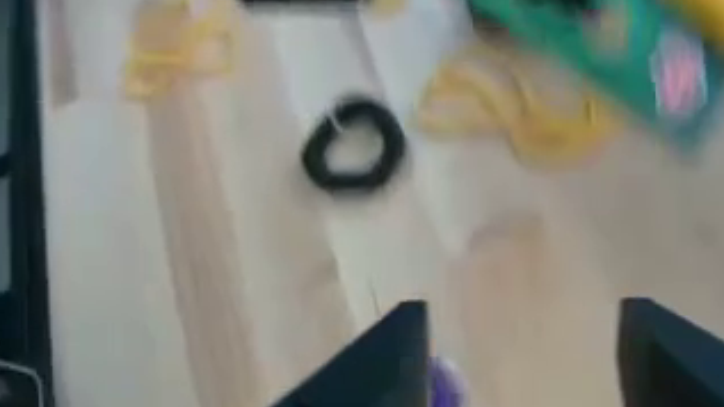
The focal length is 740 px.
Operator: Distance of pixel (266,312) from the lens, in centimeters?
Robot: Pixel (266,312) sits about 33.3 cm away.
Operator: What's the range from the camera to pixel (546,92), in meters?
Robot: The depth is 0.334 m.
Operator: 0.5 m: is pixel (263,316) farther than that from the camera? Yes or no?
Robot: No.
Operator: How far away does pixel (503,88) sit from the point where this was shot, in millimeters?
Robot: I'd estimate 344 mm.
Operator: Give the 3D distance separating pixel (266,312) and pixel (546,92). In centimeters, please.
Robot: roughly 15.9 cm
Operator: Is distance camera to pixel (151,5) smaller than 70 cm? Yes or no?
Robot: Yes.
